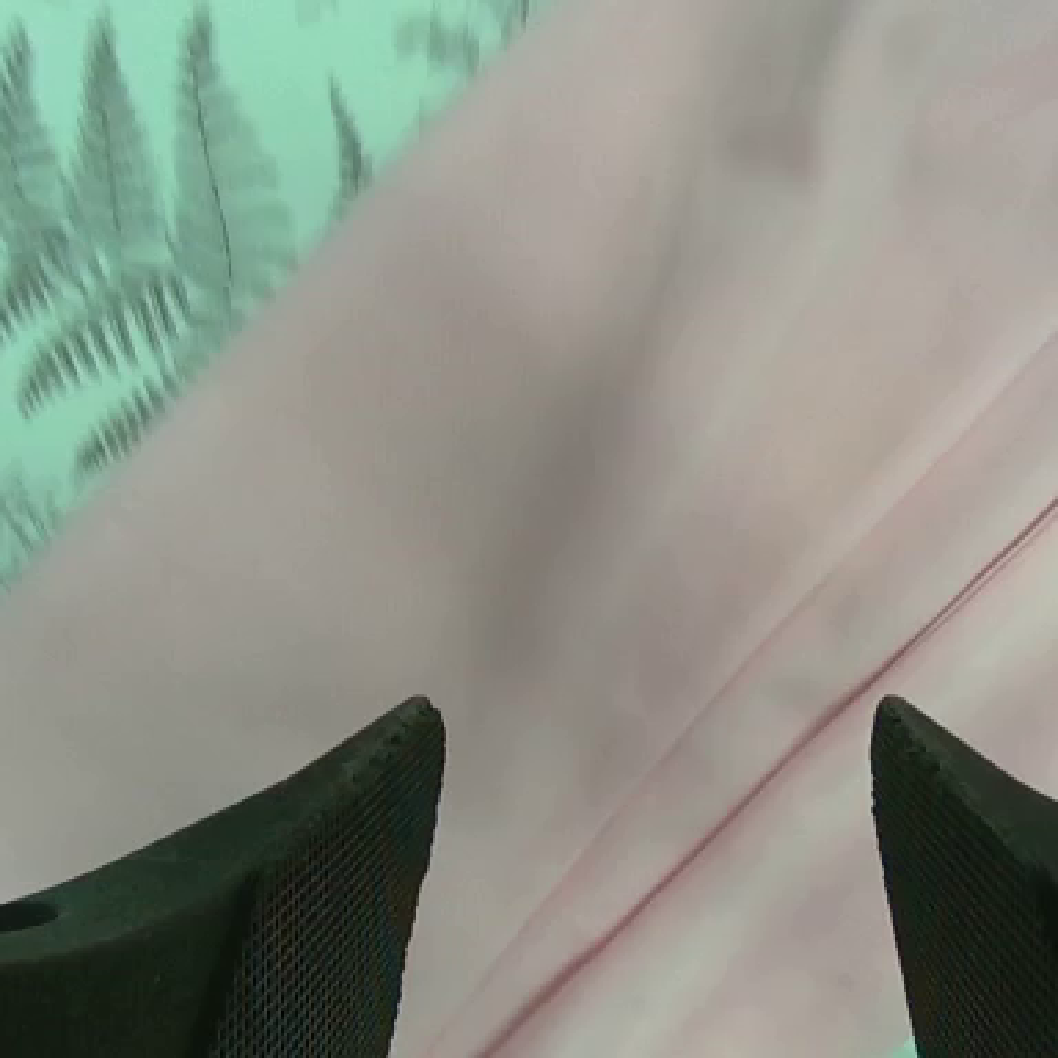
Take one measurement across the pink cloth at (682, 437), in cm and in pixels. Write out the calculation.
Real span ~ 19.9 cm
Opposite edges: (402, 162), (1033, 781)
Apparent span = sqrt((1033 - 402)**2 + (781 - 162)**2) = 884 px
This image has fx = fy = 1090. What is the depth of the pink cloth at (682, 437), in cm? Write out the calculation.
Depth = focal length * real span / apparent span = 1090 * 19.9 / 884 = 24.5 cm
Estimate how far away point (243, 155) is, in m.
0.224
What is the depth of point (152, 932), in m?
0.071
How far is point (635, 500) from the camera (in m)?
0.241
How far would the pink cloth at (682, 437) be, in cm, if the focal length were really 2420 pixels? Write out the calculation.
Depth = focal length * real span / apparent span = 2420 * 19.9 / 884 = 54.5 cm
